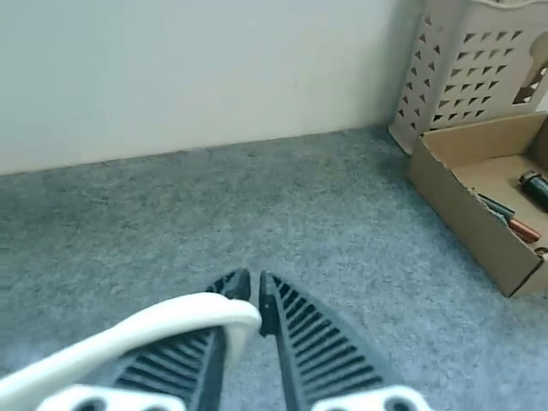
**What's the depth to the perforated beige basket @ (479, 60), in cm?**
roughly 40.2 centimeters

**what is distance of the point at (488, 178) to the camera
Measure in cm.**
roughly 45.1 centimeters

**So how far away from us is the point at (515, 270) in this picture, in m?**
roughly 0.320 meters

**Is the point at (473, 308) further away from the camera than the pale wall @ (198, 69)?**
no

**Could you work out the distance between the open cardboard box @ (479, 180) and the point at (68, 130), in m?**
roughly 0.462 meters

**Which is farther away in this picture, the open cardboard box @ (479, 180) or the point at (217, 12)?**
the open cardboard box @ (479, 180)

